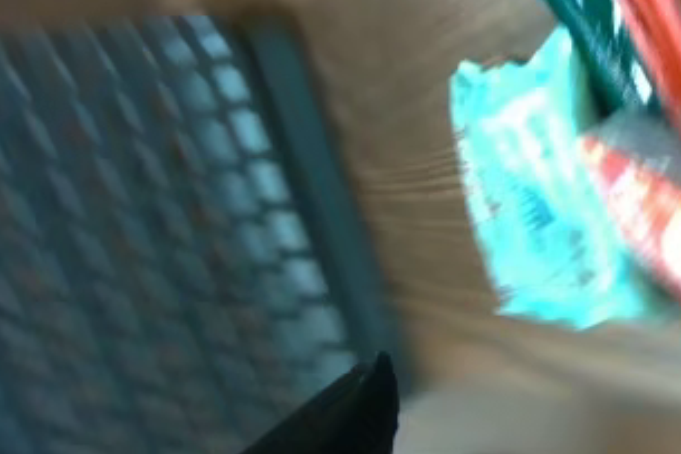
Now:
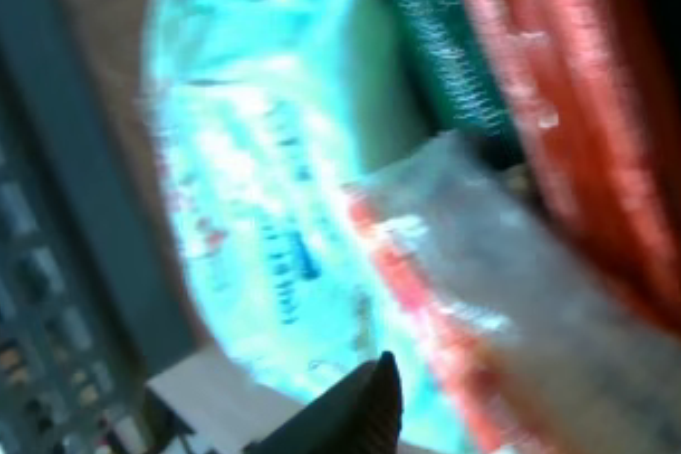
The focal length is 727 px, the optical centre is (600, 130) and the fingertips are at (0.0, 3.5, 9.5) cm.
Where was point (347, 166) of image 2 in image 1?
[571, 138]
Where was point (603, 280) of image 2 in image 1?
out of view
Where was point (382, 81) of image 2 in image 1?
[583, 95]
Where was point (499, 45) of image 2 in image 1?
[647, 55]
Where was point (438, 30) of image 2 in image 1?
[612, 63]
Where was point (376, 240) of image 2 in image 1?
[598, 153]
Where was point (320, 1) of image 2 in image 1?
[552, 60]
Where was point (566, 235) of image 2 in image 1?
out of view
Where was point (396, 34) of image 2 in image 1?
[587, 72]
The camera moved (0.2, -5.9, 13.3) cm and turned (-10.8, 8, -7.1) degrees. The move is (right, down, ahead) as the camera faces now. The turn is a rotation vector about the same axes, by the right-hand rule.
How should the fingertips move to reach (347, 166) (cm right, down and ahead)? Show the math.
In image 1: (571, 138)
Lens distortion: small
With the camera's turn undone = (571, 138) rotated by (10.8, -8, 7.1) degrees = (475, -11)
Shift in y = -11 − 166 = -177 px
Pixels from centre = -11 − 130 = -141 px
Depth = (focal length × move down − pixels from centre × move ahead) / shift = (727 × (-5.9) − (-141) × 13.3) / (-177) = (-4289.3 − (-1875.3)) / (-177) = -2414 / (-177) = 13.6 cm
Right of the camera = (x − centre x) × depth / focal length = (347 − 600) × 13.6 / 727 = -4.7 cm
Down from the camera = (y − centre y) × depth / focal length = (166 − 130) × 13.6 / 727 = 0.7 cm
From the fingertips = (right, down, depth) − fingertips = (-4.7, 0.7, 13.6) − (0.0, 3.5, 9.5) = (-4.7, -2.8, 4.1) cm
Is that point where the fingertips would close? no
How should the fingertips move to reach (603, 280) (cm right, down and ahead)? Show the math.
In image 1: out of view, so can't triangulate
Depth by eye ≈ 10.6 cm
Right of the camera = (x − centre x) × depth / focal length = (603 − 600) × 10.6 / 727 = 0.0 cm
Down from the camera = (y − centre y) × depth / focal length = (280 − 130) × 10.6 / 727 = 2.2 cm
From the fingertips = (right, down, depth) − fingertips = (0.0, 2.2, 10.6) − (0.0, 3.5, 9.5) = (0.0, -1.3, 1.1) cm
Is that point where the fingertips would close? no
